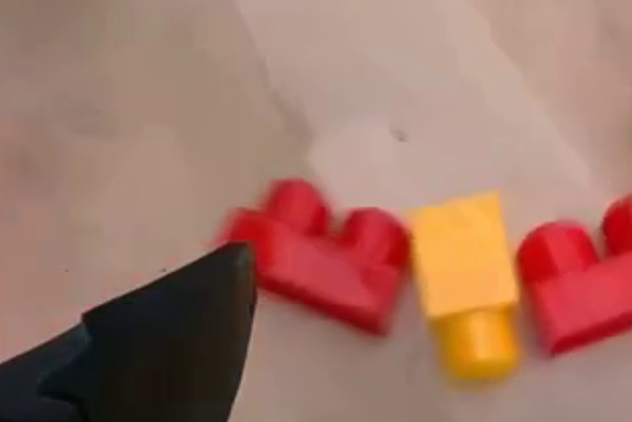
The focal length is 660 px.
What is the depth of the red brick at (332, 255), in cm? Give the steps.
True size ≈ 7.1 cm
Endpoints: (235, 217), (403, 283)
Size in the image = sqrt((403 - 235)^2 + (283 - 217)^2) = 180 px
Depth = focal length * true size / size in the image = 660 * 7.1 / 180 = 26.0 cm
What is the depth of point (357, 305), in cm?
24.8
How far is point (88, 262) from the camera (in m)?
0.286
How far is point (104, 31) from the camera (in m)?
0.333
